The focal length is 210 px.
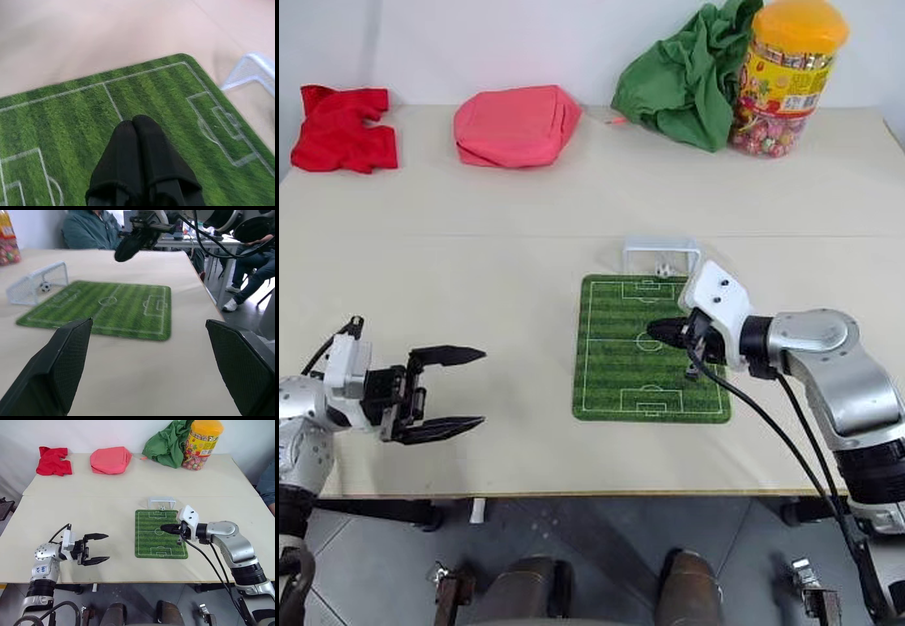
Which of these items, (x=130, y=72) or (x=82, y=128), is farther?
(x=130, y=72)

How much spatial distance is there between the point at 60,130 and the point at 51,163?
2.7 cm

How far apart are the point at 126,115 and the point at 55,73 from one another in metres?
0.089

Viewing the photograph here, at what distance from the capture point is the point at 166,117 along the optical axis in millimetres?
206

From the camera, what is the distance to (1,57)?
21.0 centimetres

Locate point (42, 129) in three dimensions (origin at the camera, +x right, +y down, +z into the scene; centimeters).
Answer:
(-7.4, 2.1, 15.9)

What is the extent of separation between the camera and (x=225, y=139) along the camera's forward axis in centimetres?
20.5

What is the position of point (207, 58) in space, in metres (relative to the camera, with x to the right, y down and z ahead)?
(0.088, -0.057, 0.272)

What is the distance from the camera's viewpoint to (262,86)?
0.259 m

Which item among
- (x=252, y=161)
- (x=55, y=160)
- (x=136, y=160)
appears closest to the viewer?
(x=136, y=160)

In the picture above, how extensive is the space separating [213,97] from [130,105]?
0.098 meters

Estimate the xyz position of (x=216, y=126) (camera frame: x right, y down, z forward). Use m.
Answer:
(0.078, 0.024, 0.213)

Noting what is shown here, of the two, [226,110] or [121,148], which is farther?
[226,110]

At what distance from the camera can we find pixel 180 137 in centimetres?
19.7

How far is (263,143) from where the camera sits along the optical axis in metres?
0.210

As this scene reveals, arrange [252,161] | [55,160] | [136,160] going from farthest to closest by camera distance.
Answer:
[252,161], [55,160], [136,160]

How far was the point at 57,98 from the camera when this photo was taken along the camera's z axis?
0.179 metres

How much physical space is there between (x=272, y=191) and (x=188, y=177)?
16.4 centimetres

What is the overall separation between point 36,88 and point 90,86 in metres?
0.053

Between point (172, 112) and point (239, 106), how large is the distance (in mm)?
80

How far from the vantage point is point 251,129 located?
0.713ft

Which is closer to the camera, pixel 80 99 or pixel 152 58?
pixel 80 99

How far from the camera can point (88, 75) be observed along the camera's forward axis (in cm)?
21.6
